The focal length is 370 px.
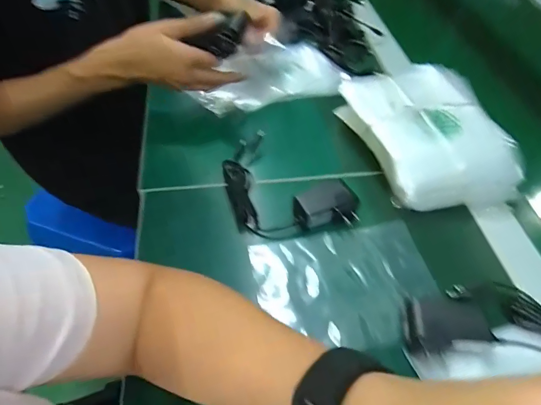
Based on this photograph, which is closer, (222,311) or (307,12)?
(222,311)

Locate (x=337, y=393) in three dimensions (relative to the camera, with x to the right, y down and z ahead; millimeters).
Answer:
(31, 89, 170)

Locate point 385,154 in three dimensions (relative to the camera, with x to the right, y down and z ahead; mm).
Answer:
(145, -61, 461)

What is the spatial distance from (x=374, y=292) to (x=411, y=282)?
41mm

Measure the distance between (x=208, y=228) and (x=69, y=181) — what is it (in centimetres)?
32.1

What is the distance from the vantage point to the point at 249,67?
58.8 cm

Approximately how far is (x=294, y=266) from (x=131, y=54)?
0.323 meters

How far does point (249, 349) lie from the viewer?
234 mm

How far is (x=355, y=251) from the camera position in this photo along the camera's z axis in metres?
0.414

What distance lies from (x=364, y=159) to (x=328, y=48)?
21.1cm

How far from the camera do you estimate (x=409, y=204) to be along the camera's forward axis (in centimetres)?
44.8

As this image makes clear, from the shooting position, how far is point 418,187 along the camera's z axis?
0.448 m

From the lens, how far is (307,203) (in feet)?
1.348

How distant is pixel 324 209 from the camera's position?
411 mm

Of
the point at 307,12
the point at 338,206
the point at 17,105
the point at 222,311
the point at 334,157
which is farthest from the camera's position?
the point at 307,12

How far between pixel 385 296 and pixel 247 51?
410mm

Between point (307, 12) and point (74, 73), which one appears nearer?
point (74, 73)

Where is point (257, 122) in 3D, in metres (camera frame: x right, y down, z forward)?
(-0.019, -0.120, 0.547)

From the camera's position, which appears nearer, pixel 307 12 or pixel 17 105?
pixel 17 105

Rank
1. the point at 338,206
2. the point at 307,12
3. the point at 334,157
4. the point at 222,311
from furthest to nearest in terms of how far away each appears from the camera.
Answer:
1. the point at 307,12
2. the point at 334,157
3. the point at 338,206
4. the point at 222,311

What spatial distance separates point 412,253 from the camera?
0.411 meters

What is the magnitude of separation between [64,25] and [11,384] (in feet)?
1.478

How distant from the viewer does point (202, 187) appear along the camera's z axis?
46.0 centimetres
